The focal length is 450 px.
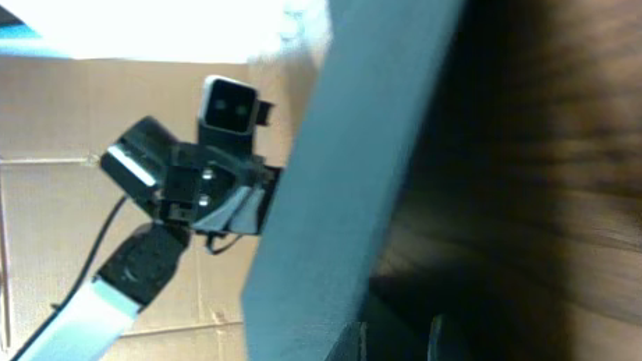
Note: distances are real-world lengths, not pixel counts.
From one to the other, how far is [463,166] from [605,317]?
70 millimetres

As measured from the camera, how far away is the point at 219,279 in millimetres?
1053

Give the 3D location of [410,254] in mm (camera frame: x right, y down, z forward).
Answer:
(44, 36, 217)

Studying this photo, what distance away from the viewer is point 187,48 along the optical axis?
0.985 meters

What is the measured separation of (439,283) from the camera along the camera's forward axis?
0.186 meters

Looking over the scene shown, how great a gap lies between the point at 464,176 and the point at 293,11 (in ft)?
1.005

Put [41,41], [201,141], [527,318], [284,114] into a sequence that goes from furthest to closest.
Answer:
[41,41] → [284,114] → [201,141] → [527,318]

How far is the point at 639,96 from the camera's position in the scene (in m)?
0.083

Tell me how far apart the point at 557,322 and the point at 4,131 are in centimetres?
112.9

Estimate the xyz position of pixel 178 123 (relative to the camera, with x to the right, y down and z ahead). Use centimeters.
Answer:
(-31.3, -12.7, 104.4)

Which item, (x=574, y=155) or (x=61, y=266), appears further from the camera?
(x=61, y=266)

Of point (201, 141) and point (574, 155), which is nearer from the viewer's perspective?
point (574, 155)

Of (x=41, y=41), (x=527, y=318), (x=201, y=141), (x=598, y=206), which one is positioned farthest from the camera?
(x=41, y=41)

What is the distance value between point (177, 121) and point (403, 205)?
2.990 feet

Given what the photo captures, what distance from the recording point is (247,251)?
3.490 ft

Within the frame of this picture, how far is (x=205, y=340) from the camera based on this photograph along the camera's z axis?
1054mm

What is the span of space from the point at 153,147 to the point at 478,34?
1.175 feet

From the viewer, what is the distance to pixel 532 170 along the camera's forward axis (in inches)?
4.66

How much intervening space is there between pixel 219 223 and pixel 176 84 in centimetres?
77.4

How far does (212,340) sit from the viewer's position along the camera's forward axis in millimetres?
1056

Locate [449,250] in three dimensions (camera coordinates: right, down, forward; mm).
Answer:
(51, 27, 173)

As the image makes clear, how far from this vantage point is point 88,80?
100.9cm

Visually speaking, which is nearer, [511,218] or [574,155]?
[574,155]
